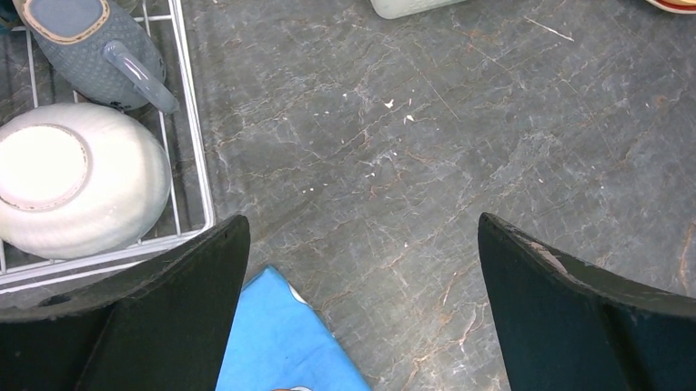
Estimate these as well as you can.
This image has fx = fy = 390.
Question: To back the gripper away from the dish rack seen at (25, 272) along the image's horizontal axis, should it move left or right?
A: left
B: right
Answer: B

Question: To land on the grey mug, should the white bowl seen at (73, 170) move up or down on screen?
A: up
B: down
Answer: A

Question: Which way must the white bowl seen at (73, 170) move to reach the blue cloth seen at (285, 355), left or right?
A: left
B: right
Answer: B

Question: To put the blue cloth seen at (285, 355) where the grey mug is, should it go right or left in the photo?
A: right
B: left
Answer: B

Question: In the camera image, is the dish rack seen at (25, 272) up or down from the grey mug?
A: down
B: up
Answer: A

